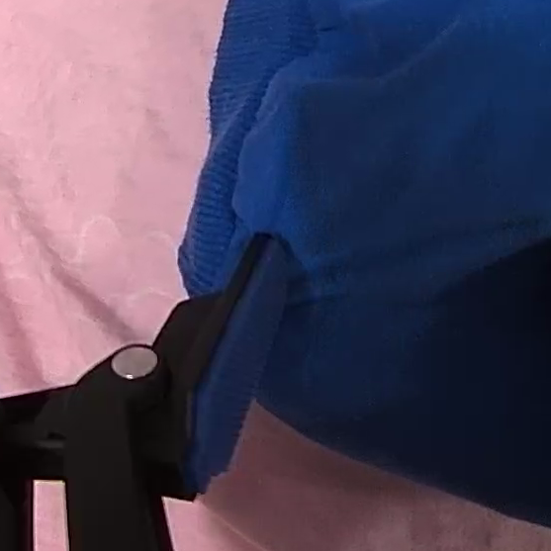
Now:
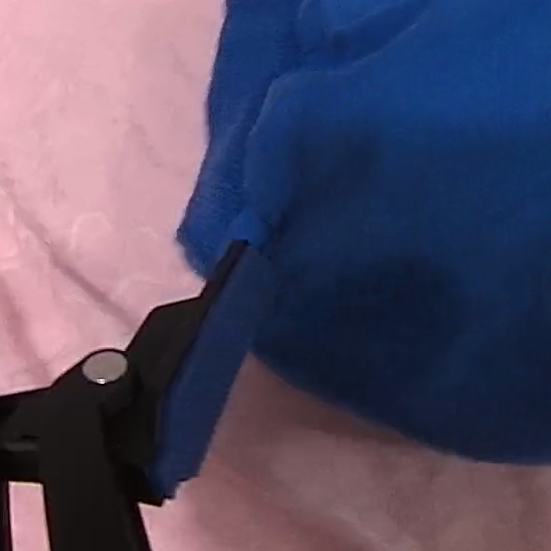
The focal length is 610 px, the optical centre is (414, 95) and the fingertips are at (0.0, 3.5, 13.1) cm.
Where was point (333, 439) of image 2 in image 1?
[368, 495]
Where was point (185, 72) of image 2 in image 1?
[204, 48]
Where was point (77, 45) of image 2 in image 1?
[92, 25]
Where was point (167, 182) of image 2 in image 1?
[181, 176]
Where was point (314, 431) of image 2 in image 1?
[346, 485]
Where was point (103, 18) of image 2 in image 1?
out of view
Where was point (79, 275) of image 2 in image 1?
[83, 289]
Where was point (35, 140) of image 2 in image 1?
[44, 133]
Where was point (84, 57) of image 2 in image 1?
[98, 38]
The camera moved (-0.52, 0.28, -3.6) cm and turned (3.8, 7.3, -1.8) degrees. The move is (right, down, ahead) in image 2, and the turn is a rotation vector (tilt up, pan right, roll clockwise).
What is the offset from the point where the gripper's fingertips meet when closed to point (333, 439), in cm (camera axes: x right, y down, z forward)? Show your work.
In image 1: (368, 495)
Lens distortion: too large to triangulate
Depth by eye: about 13.6 cm
Right of the camera: about -2.0 cm
Down from the camera: about 8.7 cm
From the fingertips = (right, down, depth) - fingertips = (-2.0, 8.7, 13.6) - (0.0, 3.5, 13.1) = (-2.0, 5.2, 0.5) cm
Would the fingertips close on that exact spot? no
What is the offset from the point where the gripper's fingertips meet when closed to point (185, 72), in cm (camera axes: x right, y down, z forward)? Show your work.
In image 1: (204, 48)
Lens distortion: large, but it mostly cancels out here
With the camera's turn undone = (204, 48) rotated by (-3.8, -7.3, 1.8) degrees = (115, 79)
Disparity in x = 115 - 185 = -70 px
Pixels from centre = 115 - 414 = -299 px
Depth = (focal length * move right - pixels from centre * move ahead) / disparity = (610 * (-0.52) - (-299) * (-3.6)) / (-70) = (-317.2 - 1076.4) / (-70) = -1393.6 / (-70) = 19.9 cm
Right of the camera: about -7.9 cm
Down from the camera: about -0.8 cm
From the fingertips = (right, down, depth) - fingertips = (-7.9, -0.8, 19.9) - (0.0, 3.5, 13.1) = (-7.9, -4.3, 6.8) cm
Would the fingertips close on that exact spot? no
